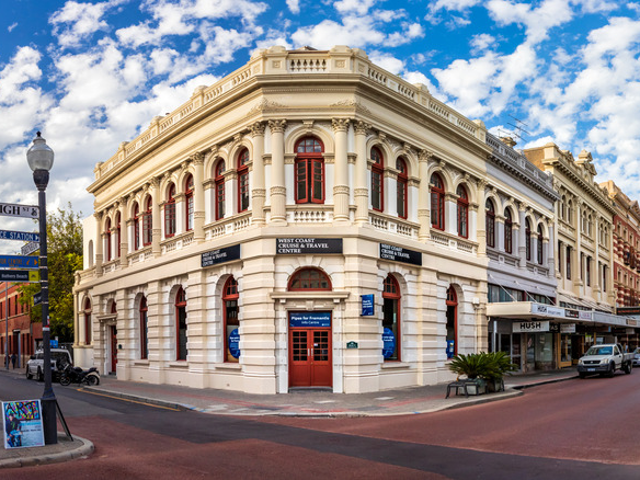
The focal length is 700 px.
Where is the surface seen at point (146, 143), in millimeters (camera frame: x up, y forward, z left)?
(4635, 33393, 8299)

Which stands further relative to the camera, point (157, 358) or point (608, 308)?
point (608, 308)

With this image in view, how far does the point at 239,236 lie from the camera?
2481 cm

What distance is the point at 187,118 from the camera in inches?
1121

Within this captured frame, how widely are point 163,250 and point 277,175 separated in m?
9.40

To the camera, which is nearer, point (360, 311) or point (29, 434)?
point (29, 434)

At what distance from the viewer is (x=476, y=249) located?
1266 inches

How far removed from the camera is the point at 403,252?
25823 millimetres

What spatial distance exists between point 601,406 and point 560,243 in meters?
27.1

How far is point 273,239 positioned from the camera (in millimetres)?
23726

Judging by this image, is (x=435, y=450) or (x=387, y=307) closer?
(x=435, y=450)

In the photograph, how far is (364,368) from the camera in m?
23.7

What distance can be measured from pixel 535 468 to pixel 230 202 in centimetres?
1776

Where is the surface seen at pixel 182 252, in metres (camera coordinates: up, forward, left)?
(-0.51, 28.63, 5.63)

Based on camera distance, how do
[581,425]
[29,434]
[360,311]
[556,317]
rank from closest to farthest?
[29,434], [581,425], [360,311], [556,317]

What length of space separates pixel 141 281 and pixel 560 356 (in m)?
26.1

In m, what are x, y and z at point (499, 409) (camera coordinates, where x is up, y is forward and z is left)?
(-4.56, 19.01, -4.83)

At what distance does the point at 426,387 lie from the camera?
26370mm

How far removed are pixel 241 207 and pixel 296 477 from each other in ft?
55.4

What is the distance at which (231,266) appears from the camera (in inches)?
1011

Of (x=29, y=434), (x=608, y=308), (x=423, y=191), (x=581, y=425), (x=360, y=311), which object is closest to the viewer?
(x=29, y=434)

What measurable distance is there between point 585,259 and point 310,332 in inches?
1294

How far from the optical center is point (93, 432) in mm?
15168
